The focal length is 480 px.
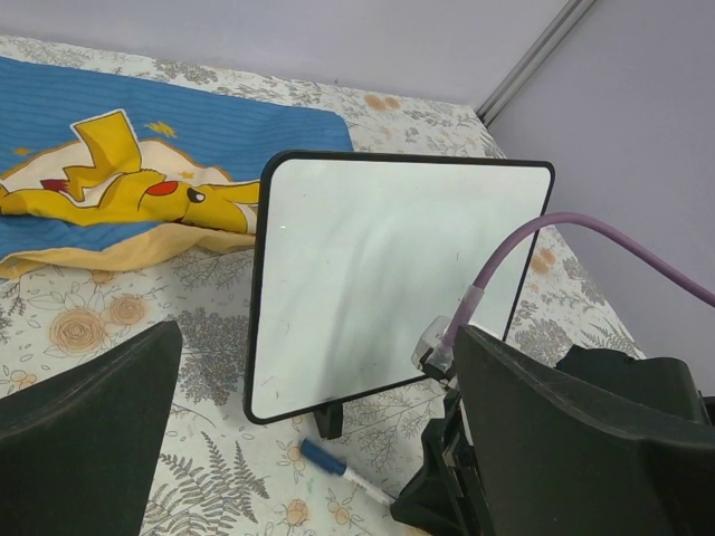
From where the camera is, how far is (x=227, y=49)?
62.7 centimetres

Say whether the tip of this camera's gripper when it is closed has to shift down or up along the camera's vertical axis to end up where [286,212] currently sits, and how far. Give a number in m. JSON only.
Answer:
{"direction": "up", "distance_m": 0.056}

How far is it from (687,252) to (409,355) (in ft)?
1.765

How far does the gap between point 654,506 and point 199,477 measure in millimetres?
341

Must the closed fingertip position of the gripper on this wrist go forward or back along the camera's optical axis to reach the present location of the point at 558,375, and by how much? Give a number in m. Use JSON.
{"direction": "back", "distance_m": 0.045}

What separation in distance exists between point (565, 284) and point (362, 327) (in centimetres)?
45.9

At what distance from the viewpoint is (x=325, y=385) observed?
39.0 cm

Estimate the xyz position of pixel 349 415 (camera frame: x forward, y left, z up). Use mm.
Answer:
(431, 8, -133)

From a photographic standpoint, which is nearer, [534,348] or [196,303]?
[196,303]

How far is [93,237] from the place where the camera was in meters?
0.390

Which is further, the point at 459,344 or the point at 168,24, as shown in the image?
the point at 168,24

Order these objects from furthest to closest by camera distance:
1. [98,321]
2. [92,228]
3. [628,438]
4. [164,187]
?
[164,187]
[92,228]
[98,321]
[628,438]

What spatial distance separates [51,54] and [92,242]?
273mm

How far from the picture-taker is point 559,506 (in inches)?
3.41

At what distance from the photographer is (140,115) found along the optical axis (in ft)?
1.640

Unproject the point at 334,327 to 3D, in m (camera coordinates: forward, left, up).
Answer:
(0.371, 0.018, -0.046)

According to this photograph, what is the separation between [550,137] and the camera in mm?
888

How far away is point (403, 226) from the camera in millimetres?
373

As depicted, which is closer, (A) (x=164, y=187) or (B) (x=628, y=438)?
(B) (x=628, y=438)

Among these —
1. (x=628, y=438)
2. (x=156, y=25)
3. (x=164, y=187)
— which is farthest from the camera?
(x=156, y=25)

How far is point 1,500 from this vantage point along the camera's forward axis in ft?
0.206

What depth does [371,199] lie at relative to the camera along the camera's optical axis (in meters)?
0.343

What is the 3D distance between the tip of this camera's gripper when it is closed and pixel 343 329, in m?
0.232

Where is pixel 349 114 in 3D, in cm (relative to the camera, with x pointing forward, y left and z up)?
(72.0, 1.3, 22.9)

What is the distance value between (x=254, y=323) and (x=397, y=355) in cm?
15.5

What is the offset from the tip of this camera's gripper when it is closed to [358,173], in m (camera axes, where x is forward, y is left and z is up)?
(0.179, -0.012, 0.084)

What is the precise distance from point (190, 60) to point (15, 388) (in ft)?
1.526
